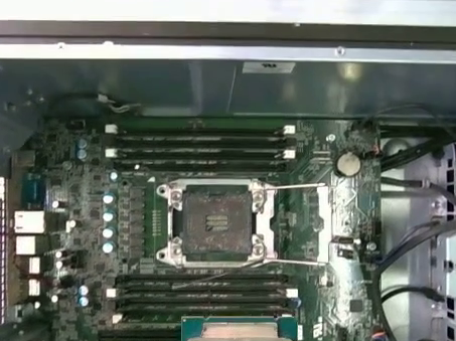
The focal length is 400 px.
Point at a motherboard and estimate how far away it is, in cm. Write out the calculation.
Location: (245, 216)
Endpoints: (50, 258), (378, 252)
Apparent size = sqrt((378 - 50)^2 + (258 - 252)^2) = 328 px
True size: about 28.2 cm
Depth = focal length * true size / apparent size = 400 * 28.2 / 328 = 34.4 cm
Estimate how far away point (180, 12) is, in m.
0.368
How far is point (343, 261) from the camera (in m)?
0.347
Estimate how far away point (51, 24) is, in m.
0.193
